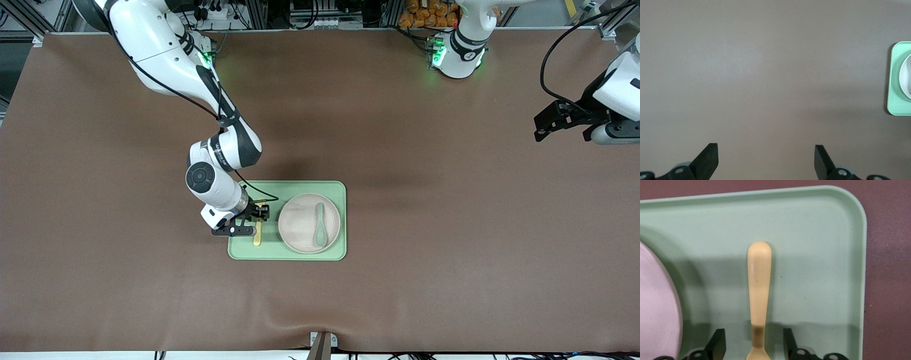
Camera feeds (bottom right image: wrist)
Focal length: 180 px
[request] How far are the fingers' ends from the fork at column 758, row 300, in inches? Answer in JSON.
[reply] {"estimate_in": 1.4}
